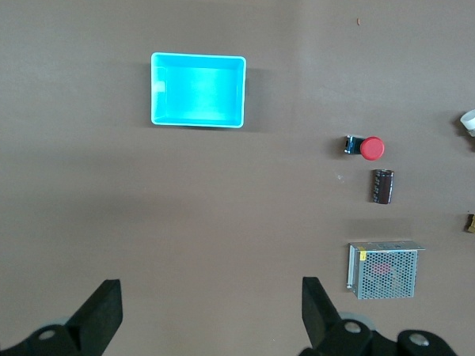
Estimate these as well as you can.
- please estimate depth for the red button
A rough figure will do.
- Around 0.49 metres
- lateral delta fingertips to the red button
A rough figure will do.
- 0.23 metres to the right
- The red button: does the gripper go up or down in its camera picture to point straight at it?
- Up
